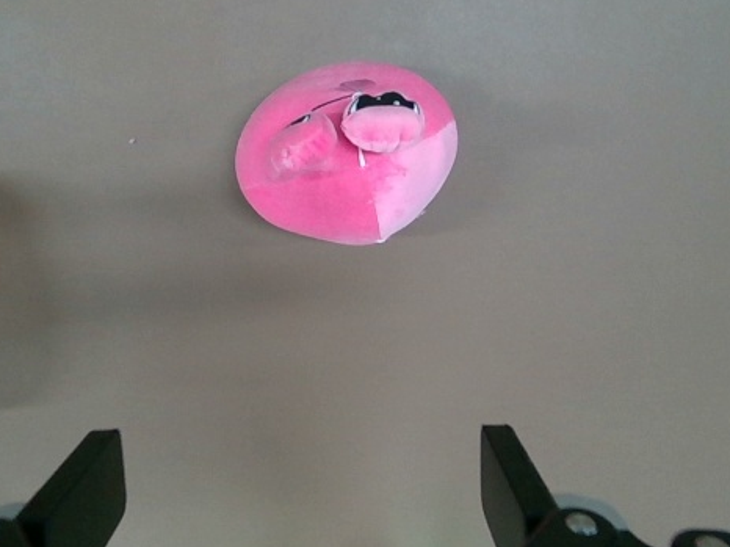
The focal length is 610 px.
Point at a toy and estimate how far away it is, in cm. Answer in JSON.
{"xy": [345, 155], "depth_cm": 43.3}
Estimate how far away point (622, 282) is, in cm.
60.5
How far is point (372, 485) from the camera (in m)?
0.66
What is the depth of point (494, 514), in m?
0.14
